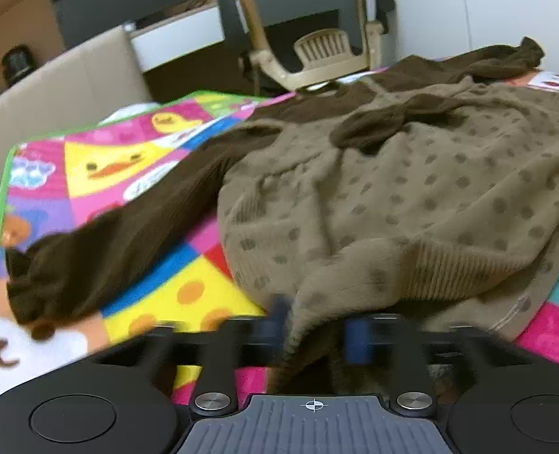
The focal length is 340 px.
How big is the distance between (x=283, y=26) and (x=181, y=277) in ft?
3.446

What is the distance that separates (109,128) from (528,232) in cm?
76.4

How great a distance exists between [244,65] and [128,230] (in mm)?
929

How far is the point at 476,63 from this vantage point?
411mm

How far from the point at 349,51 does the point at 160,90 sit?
874 millimetres

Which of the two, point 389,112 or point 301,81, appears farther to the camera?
point 301,81

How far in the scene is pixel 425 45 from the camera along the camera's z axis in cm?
101.5

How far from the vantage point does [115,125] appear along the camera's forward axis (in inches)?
27.25

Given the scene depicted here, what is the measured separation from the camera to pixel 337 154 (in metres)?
0.292

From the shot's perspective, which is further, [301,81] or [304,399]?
[301,81]

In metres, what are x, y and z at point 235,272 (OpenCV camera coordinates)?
(-0.027, 0.027, 0.205)

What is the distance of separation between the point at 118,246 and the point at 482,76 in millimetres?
504

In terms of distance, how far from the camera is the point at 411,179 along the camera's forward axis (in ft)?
0.782

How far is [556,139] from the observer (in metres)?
0.231

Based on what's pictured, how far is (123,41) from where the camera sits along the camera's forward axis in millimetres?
1100

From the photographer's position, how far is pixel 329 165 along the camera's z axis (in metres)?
0.274

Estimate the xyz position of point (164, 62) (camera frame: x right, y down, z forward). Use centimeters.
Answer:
(-49.2, -66.6, 125.0)

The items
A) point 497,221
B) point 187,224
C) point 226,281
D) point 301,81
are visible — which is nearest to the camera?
point 497,221

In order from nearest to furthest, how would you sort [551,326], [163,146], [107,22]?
[551,326], [163,146], [107,22]

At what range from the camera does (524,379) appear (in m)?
0.056

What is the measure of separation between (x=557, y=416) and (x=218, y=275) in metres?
0.224

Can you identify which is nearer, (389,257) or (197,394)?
(197,394)

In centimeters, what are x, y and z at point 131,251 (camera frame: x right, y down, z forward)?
(-12.5, 2.0, 27.1)
